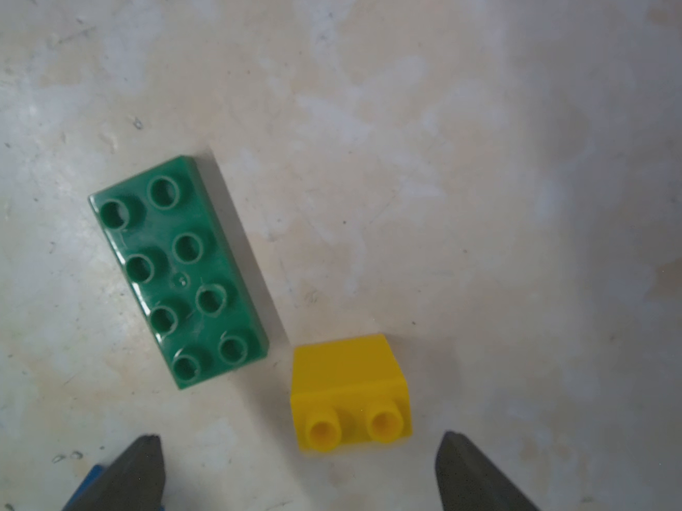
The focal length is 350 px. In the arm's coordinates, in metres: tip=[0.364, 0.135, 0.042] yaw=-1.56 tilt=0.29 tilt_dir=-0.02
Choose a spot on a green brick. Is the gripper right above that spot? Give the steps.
Green brick: at (156, 215)
Spot straight below the gripper: (305, 438)
Offset right in the image ≈ -0.044 m
Offset up in the image ≈ 0.054 m
Image right, in the arm's axes = (cos(yaw), sin(yaw)) = (cos(-1.56), sin(-1.56)) = (0.011, -1.000)
Image up, in the arm's axes = (-sin(yaw), cos(yaw)) = (1.000, 0.011)
Move = offset right × image right + offset up × image up = -0.044 × (0.011, -1.000) + 0.054 × (1.000, 0.011) = (0.054, 0.045) m
Goal = tip + move = (0.364, 0.135) + (0.054, 0.045) = (0.418, 0.180) m
Distance to move = √(0.054² + 0.045²) = 0.070 m
Lined up (within 0.02 m)? 0.070 ≥ 0.02, so no
